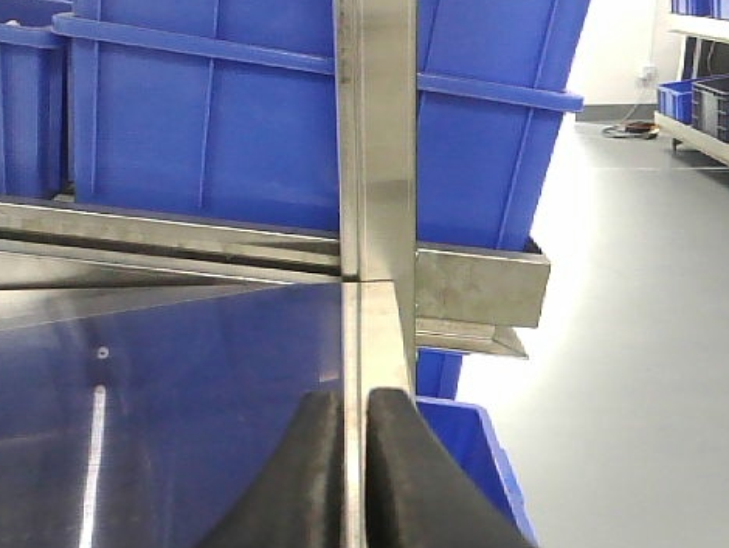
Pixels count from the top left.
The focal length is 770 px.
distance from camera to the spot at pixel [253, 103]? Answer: 0.692 m.
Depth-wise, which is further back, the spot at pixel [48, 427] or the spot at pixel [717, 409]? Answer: The spot at pixel [717, 409].
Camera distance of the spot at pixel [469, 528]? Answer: 0.079 m.
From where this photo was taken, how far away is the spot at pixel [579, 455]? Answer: 1.766 m.
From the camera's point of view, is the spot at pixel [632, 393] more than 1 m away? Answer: Yes.
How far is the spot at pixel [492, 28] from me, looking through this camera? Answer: 0.680 m.
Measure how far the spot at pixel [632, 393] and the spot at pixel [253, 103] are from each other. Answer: 1.607 m.
